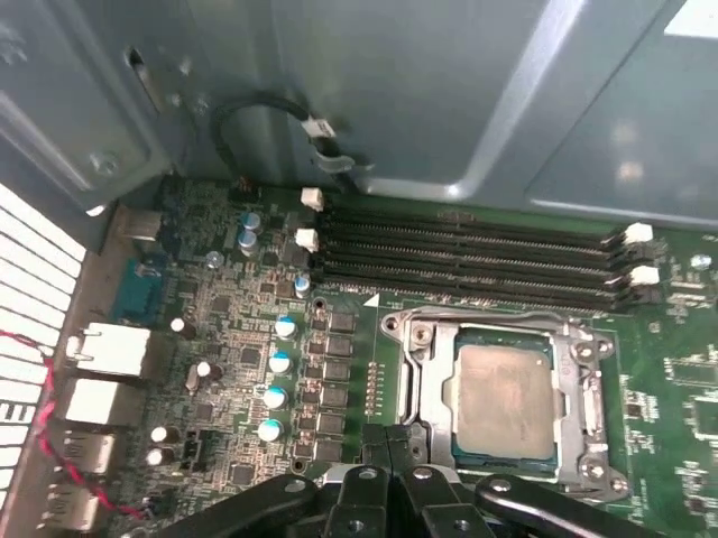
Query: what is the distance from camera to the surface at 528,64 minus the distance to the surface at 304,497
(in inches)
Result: 1.5
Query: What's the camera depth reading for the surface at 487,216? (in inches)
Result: 8.4
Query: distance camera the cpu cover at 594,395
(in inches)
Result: 7.2
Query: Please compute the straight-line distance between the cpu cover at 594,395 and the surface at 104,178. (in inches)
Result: 7.9
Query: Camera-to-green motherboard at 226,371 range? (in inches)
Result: 7.3
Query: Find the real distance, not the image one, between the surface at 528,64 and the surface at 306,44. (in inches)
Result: 2.8
